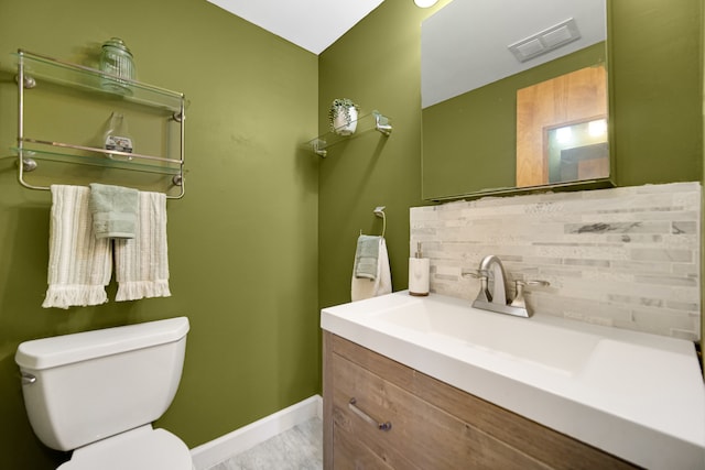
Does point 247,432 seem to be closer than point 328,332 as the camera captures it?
No

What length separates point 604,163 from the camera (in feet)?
2.48

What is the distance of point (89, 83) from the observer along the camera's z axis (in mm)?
1115

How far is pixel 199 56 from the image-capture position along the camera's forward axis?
54.6 inches

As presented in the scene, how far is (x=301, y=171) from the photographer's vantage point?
5.77 ft

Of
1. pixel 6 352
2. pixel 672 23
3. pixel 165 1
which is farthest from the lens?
pixel 165 1

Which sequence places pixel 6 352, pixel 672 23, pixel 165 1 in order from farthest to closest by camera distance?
pixel 165 1, pixel 6 352, pixel 672 23

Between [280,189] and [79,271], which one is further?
[280,189]

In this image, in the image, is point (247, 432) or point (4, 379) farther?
point (247, 432)

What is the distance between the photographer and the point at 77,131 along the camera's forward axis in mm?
1104

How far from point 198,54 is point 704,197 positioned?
190 centimetres

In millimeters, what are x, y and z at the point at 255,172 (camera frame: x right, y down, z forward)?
(-540, -348, 1562)

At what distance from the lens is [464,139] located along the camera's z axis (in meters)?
1.08

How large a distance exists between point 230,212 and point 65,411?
938 millimetres

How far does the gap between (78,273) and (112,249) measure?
0.42 ft

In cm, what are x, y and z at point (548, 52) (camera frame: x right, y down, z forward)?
(60, -56, 87)

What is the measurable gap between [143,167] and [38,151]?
307 mm

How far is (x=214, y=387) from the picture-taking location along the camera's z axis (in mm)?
1421

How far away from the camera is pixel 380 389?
0.72 meters

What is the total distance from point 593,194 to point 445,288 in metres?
0.57

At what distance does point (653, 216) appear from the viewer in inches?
28.2

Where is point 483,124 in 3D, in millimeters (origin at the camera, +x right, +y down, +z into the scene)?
(475, -400, 1025)

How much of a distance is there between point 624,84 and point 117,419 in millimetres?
1924
